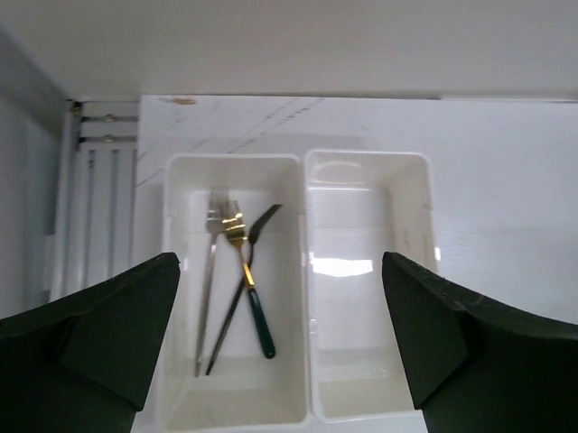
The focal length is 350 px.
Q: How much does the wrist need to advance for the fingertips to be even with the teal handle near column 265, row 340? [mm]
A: 68 millimeters more.
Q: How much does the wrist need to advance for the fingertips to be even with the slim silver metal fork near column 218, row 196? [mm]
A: 222 millimeters more.
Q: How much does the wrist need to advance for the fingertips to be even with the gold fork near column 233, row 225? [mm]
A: 187 millimeters more.
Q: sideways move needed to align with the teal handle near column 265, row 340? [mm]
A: About 23 millimeters left.
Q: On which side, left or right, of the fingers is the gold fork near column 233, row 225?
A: I'm going with left.
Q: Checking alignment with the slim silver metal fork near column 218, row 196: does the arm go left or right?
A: Should be left.
